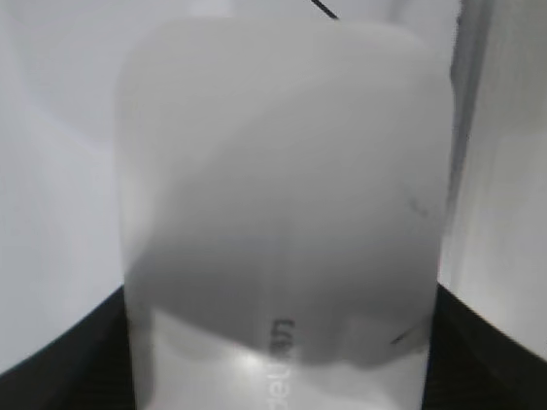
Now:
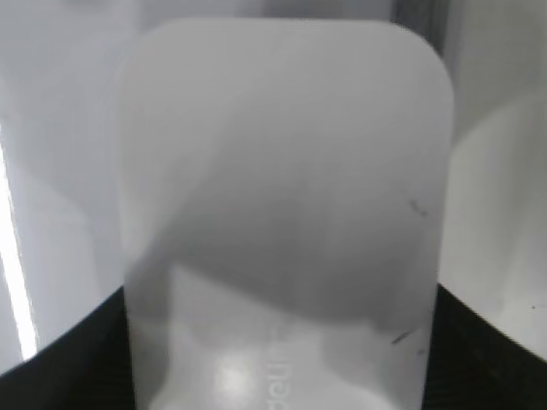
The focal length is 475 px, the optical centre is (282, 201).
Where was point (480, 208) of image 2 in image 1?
[487, 171]
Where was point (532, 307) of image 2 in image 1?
[517, 237]
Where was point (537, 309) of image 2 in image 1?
[520, 238]
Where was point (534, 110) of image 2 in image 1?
[517, 111]
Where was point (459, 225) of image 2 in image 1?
[474, 182]
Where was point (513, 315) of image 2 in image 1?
[506, 242]
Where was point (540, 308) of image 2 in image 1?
[522, 238]
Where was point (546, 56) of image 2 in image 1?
[523, 80]
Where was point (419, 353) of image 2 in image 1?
moved
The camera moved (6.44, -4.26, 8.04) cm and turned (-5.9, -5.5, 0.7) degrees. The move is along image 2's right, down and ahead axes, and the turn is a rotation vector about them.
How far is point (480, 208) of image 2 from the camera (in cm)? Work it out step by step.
In image 1: (487, 171)
Lens distortion: small
With the camera's turn undone = (487, 171) rotated by (5.9, 5.5, -0.7) degrees = (546, 116)
Shift in y = 116 − 208 = -92 px
Pixels from centre = 116 − 201 = -85 px
Depth = (focal length × move down − pixels from centre × move ahead) / shift = (475 × (-4.26) − (-85) × 8.04) / (-92) = (-2023.5 − (-683.4)) / (-92) = -1340.1 / (-92) = 14.6 cm
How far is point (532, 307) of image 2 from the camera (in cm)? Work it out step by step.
In image 1: (517, 237)
Lens distortion: small
With the camera's turn undone = (517, 237) rotated by (5.9, 5.5, -0.7) degrees = (576, 185)
Shift in y = 185 − 307 = -122 px
Pixels from centre = 185 − 201 = -16 px
Depth = (focal length × move down − pixels from centre × move ahead) / shift = (475 × (-4.26) − (-16) × 8.04) / (-122) = (-2023.5 − (-128.64)) / (-122) = -1894.86 / (-122) = 15.5 cm
